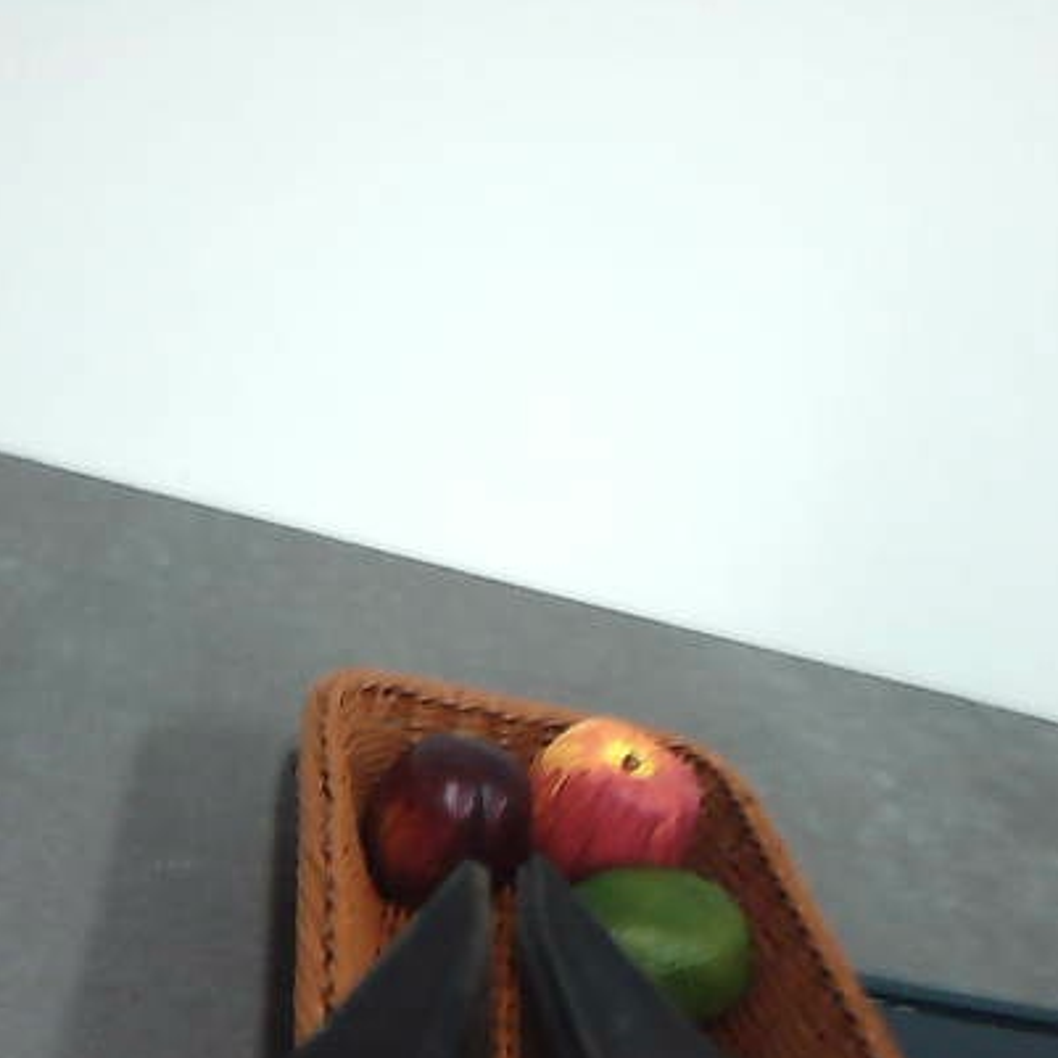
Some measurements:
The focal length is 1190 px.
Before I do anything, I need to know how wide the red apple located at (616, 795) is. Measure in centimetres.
6.8 cm.
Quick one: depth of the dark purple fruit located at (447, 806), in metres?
0.432 m.
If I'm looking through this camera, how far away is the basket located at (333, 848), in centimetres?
38.5 cm.
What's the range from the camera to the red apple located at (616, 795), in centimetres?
45.0 cm.
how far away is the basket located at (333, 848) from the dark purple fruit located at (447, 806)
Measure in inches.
2.3 in.
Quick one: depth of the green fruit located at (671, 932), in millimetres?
411 mm.
